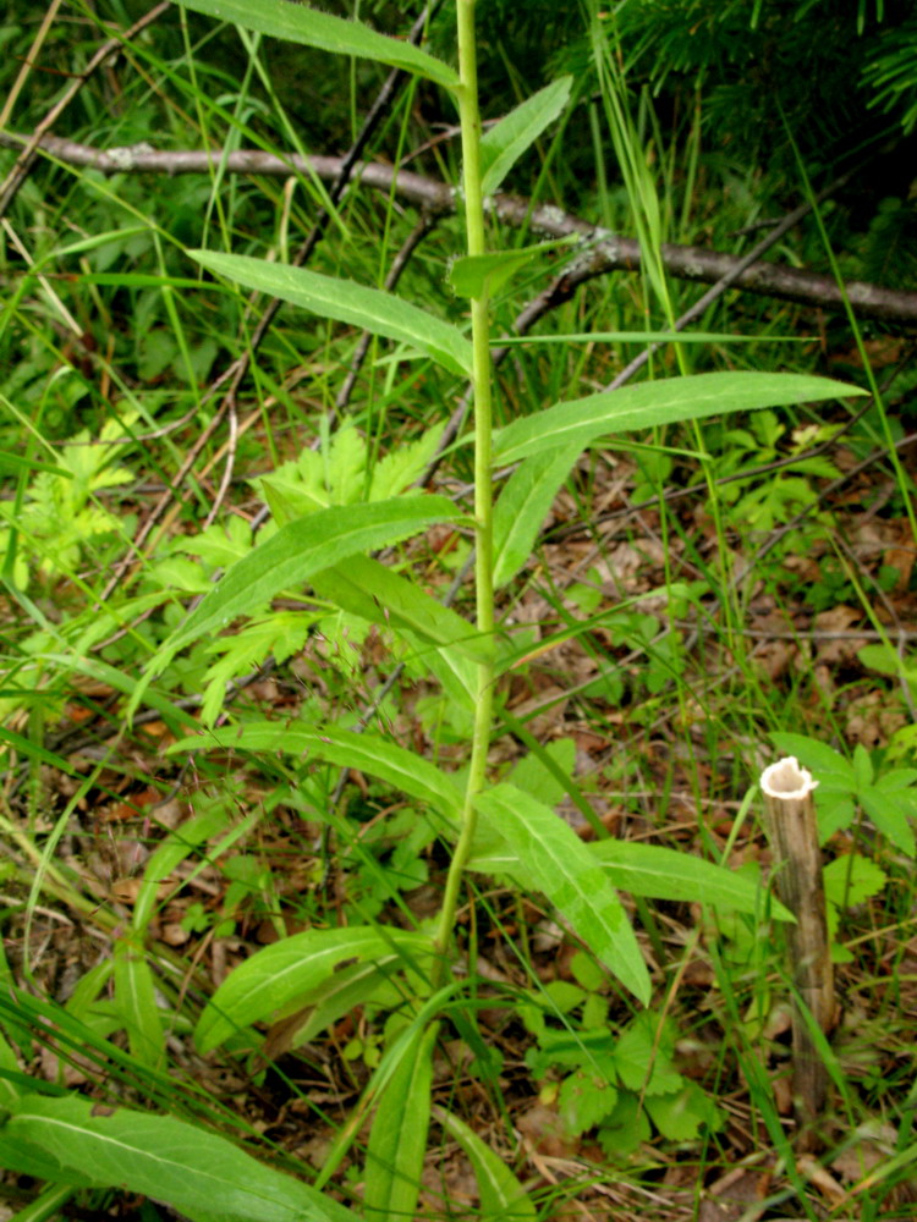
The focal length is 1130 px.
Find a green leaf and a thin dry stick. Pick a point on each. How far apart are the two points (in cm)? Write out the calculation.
Green leaf: pixel (655, 409), depth ≈ 37.9 cm
Thin dry stick: pixel (805, 931), depth ≈ 46.6 cm
Offset in the image plane ≈ 21.4 cm
Depth offset = 46.6 - 37.9 = 8.7 cm
Straight-line distance = sqrt(offset in the image plane^2 + depth offset^2) = sqrt(21.4^2 + 8.7^2) = 23.1 cm
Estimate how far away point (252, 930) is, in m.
0.624
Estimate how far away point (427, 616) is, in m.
0.410
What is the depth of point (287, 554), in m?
0.350
